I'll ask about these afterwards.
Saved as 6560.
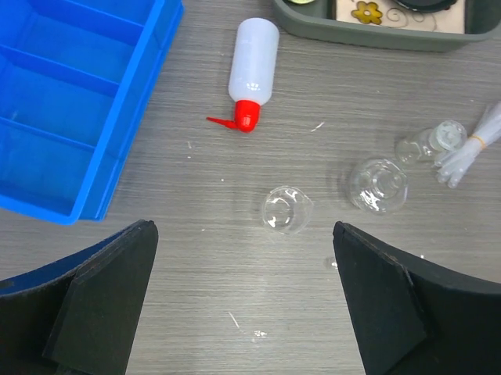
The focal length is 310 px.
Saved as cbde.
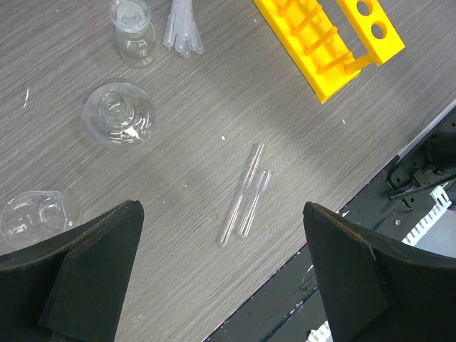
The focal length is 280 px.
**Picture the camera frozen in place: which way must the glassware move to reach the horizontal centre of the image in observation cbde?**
right

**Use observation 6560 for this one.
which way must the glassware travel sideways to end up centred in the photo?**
left

